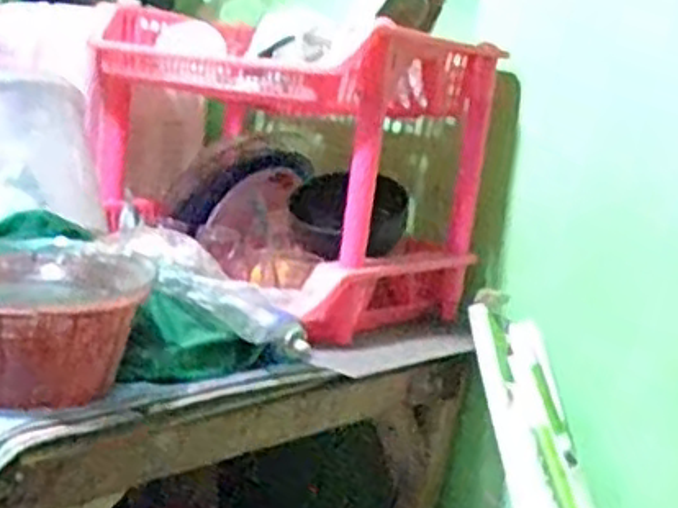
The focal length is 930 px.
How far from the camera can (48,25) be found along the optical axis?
1207 millimetres

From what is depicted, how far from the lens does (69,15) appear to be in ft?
3.931

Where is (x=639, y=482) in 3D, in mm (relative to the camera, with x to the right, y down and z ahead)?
(357, 271, 1103)

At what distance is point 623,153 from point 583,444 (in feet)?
1.164

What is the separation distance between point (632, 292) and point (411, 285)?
26.2cm

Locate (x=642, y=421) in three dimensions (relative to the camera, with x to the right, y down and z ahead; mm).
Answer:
(355, 196, 1085)

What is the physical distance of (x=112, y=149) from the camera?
123.4cm

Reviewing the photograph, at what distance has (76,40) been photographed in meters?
1.187

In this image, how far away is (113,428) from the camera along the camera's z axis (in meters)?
0.761

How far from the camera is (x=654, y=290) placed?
1.067m

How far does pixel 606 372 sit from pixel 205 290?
1.682 feet

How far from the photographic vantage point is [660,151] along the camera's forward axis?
106.2cm

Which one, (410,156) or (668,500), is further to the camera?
(410,156)

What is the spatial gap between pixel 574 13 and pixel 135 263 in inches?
24.84

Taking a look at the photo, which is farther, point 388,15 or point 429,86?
point 429,86

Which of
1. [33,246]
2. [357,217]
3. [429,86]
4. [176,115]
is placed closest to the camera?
[33,246]

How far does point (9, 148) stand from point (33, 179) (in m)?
0.043

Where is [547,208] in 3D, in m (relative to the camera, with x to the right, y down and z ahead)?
(0.259, -0.056, 1.153)

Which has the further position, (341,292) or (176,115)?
(176,115)

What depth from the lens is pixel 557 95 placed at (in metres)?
1.141

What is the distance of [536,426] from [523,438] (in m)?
0.020

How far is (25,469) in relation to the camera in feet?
2.293

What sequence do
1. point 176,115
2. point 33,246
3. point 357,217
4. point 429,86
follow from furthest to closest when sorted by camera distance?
point 176,115
point 429,86
point 357,217
point 33,246
